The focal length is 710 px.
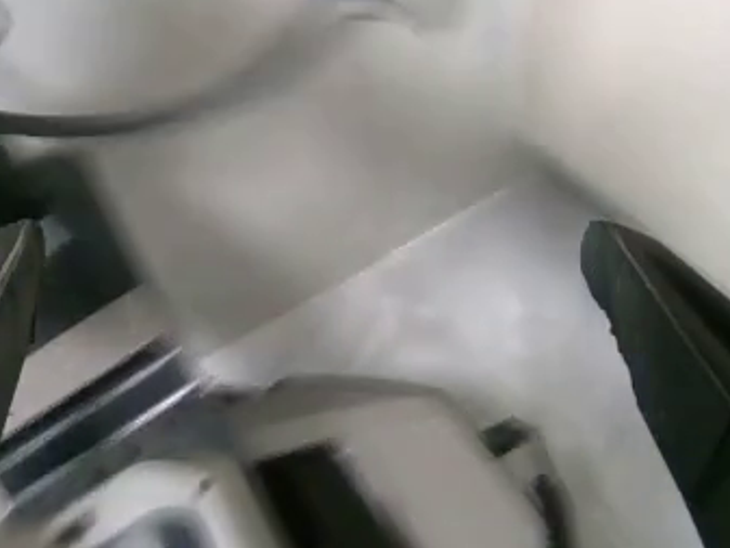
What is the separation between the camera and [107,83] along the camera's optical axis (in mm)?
698

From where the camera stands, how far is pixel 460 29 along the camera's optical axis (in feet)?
2.797

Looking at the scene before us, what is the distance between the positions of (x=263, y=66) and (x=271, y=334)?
0.404 meters

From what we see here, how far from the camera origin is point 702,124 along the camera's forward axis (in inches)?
27.41

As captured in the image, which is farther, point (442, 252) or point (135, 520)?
point (442, 252)

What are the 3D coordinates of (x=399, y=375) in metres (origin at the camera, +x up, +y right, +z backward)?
(-0.130, 0.041, -0.932)

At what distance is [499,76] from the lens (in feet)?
3.051

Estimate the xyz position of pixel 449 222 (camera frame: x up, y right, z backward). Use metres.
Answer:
(0.077, 0.119, -1.067)

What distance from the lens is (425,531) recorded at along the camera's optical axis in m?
0.583

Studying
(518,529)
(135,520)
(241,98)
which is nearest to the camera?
(135,520)

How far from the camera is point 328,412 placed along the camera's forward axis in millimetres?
644

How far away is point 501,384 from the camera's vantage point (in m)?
0.901

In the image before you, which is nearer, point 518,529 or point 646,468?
point 518,529

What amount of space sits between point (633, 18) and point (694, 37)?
6.5 centimetres

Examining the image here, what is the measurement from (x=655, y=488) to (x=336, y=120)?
0.532 meters

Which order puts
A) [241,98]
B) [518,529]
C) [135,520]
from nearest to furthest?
[135,520] < [518,529] < [241,98]

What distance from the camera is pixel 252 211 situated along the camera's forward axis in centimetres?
88.9

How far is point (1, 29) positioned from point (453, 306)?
2.096 feet

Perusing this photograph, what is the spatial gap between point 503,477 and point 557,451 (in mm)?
261

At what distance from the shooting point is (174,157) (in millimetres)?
787

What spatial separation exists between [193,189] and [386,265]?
0.327 meters

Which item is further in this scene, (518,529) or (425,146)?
(425,146)

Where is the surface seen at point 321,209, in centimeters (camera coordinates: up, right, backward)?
(8.6, -5.9, -94.3)
